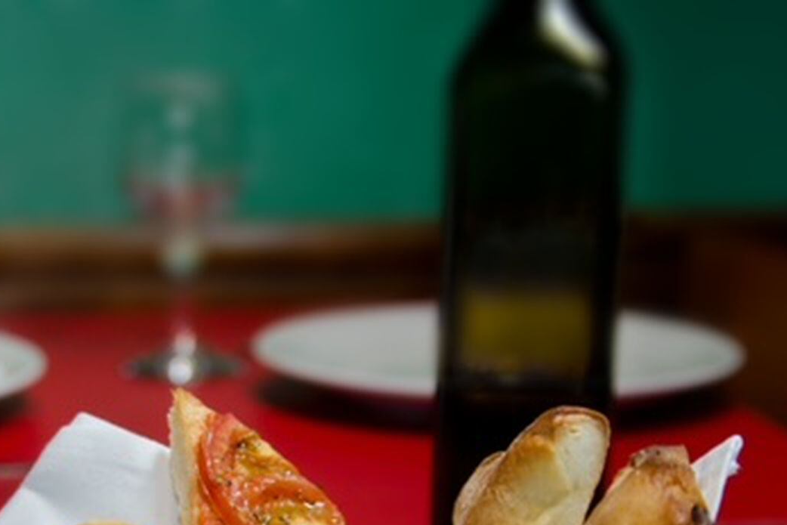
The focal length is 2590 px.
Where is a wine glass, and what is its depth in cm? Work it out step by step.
Location: (183, 199)
Edge pixels: (180, 74), (183, 382)
Span in the image = √((183 − 180)² + (382 − 74)²) = 308 px
Real span ≈ 18.5 cm
Distance = focal length × real span / span in the image = 2590 × 18.5 / 308 = 155.6 cm
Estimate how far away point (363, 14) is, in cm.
209.8
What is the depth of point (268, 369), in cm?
141.5
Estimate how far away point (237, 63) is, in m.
2.11
